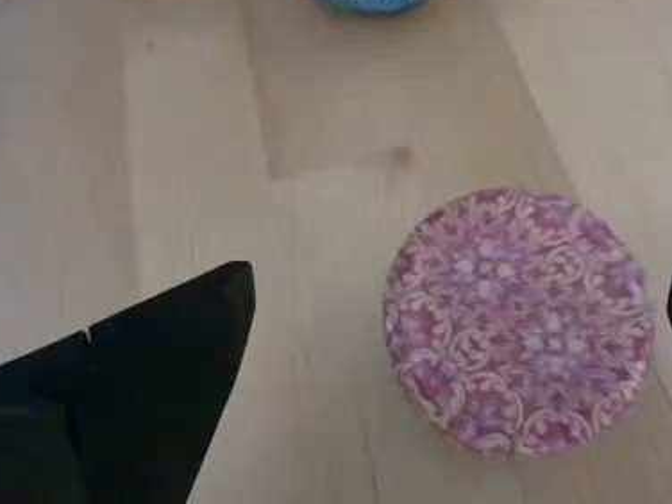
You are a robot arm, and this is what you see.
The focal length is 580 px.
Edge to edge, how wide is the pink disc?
61 millimeters
